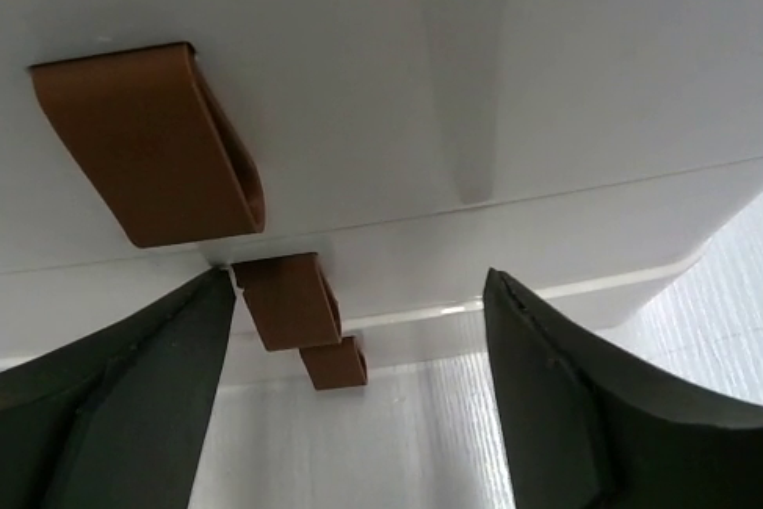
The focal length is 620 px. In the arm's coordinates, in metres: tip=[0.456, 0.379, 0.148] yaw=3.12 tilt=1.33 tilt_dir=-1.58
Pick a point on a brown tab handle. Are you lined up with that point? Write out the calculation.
Brown tab handle: pixel (137, 115)
Going straight down, the gripper lands at: (386, 380)
Gap right in the picture ~ -0.023 m
Gap up in the picture ~ 0.001 m
Picture right, in the arm's axes = (cos(yaw), sin(yaw)) = (cos(3.12), sin(3.12)) = (-1.000, 0.022)
Picture up, in the arm's axes = (-sin(yaw), cos(yaw)) = (-0.022, -1.000)
Move = gap right * picture right + gap up * picture up = -0.023 * (-1.000, 0.022) + 0.001 * (-0.022, -1.000) = (0.023, -0.002) m
New position = tip + move = (0.456, 0.379) + (0.023, -0.002) = (0.479, 0.377) m
Distance to move = sqrt(0.023**2 + (-0.002)**2) = 0.023 m
Lined up (within 0.02 m)? 0.023 >= 0.02, so no
